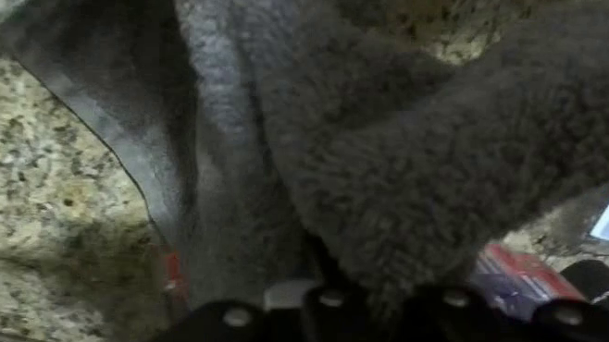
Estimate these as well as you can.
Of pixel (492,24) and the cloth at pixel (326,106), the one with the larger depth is pixel (492,24).
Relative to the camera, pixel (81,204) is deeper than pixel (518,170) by 11.7 inches.
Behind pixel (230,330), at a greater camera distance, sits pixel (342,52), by 1.6 inches.
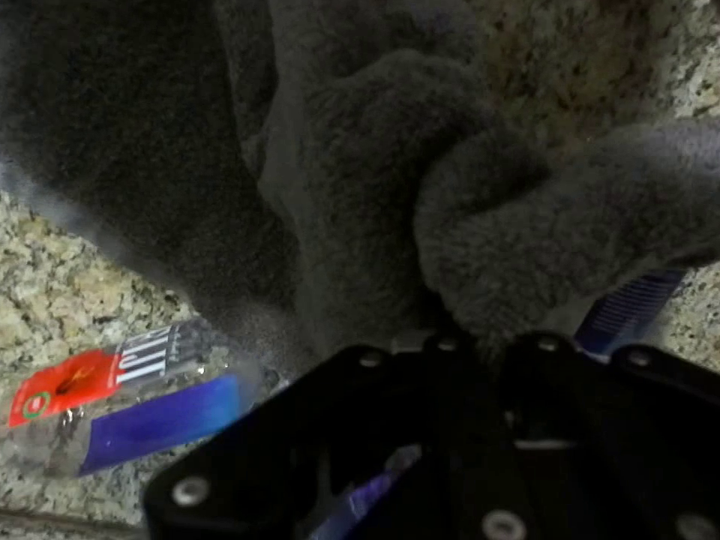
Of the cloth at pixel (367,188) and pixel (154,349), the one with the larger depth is pixel (154,349).
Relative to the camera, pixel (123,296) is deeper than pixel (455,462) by 10.2 inches.
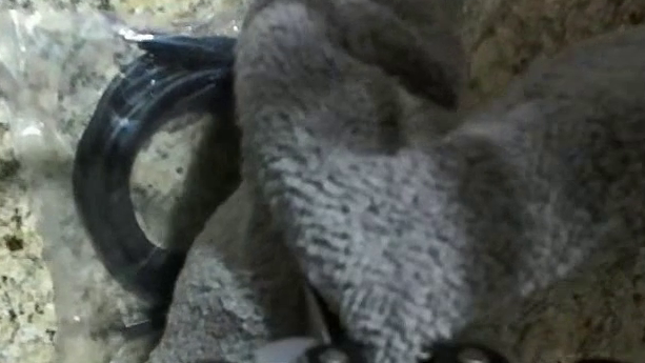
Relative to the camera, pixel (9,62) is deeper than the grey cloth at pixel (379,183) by 6.9 inches.
